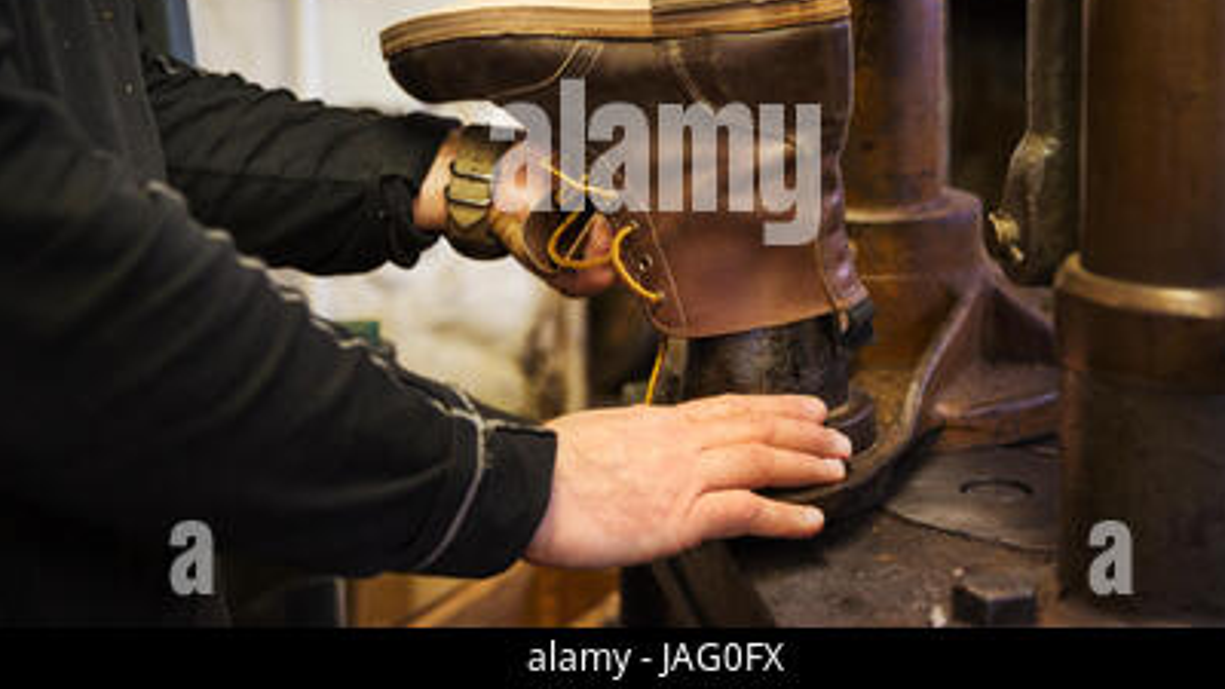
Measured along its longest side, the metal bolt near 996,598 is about 5 cm.
